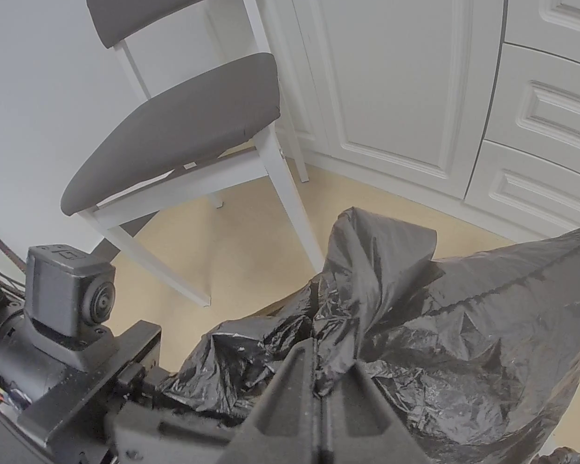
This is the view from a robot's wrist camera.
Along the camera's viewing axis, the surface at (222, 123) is 25.2 centimetres out.
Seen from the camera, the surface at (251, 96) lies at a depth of 28.6 centimetres.
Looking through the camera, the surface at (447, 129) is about 38.8 centimetres away.
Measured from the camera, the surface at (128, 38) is 45.4 centimetres away.
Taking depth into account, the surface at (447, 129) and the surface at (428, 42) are 17.3 centimetres apart.
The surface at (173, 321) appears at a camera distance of 65.0 centimetres.
